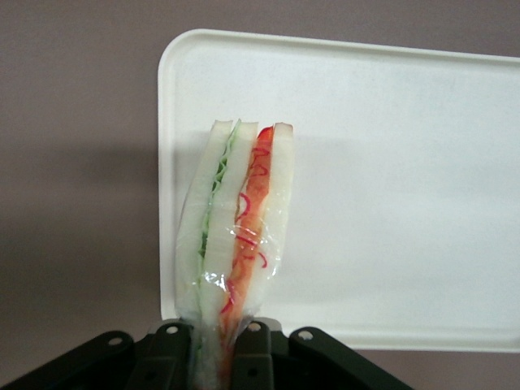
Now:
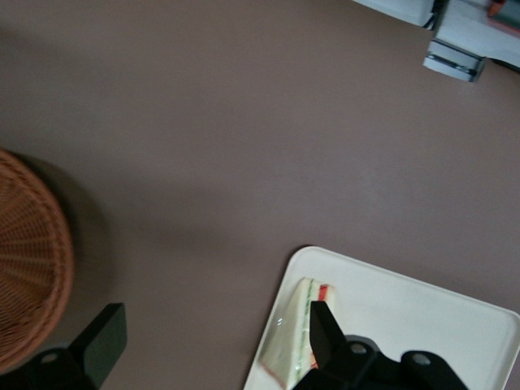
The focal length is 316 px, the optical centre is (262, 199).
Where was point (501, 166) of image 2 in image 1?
out of view
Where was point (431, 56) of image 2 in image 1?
out of view
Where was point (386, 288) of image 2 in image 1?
[348, 87]
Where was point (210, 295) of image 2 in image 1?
[54, 177]
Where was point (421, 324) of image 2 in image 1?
[424, 136]
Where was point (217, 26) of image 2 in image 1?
out of view
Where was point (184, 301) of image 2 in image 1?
[18, 198]
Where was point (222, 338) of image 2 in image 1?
[102, 240]
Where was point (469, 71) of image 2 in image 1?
out of view
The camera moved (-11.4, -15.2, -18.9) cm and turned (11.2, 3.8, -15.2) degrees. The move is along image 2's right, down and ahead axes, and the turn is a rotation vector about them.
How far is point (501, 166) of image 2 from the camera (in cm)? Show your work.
Match in image 1: out of view, so can't triangulate
Depth by eye: about 45.5 cm
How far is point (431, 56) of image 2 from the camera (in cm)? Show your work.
Match in image 1: out of view, so can't triangulate
Depth by eye: about 43.8 cm
